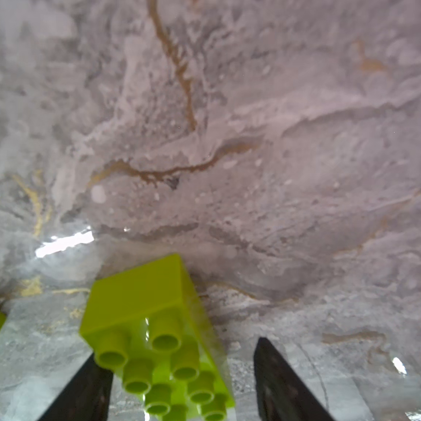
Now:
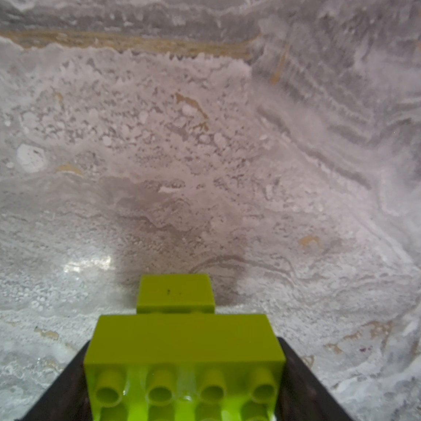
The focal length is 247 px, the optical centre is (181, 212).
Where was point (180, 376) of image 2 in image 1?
moved
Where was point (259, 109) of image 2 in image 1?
out of view
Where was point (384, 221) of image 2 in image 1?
out of view
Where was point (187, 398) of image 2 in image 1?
moved
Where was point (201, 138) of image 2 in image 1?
out of view
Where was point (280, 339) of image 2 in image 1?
moved
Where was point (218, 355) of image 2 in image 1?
moved
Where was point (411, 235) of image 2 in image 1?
out of view
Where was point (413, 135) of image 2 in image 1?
out of view
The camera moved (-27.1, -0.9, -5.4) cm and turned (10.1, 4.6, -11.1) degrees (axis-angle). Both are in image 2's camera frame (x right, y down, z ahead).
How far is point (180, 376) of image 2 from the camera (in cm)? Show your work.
In image 1: it moved, so can't triangulate
Depth ≈ 7.8 cm
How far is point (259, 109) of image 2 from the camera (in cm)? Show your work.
In image 1: out of view, so can't triangulate
Depth ≈ 9.2 cm
